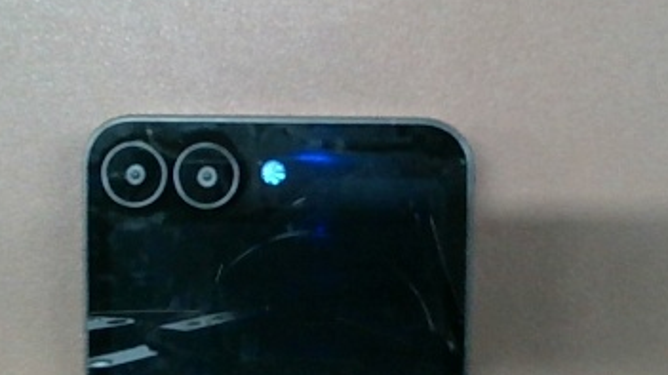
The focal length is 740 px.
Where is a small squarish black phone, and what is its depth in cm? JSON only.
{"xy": [280, 261], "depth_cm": 13.5}
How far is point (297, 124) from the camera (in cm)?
13.5
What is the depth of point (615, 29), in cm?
14.7
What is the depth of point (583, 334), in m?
0.150
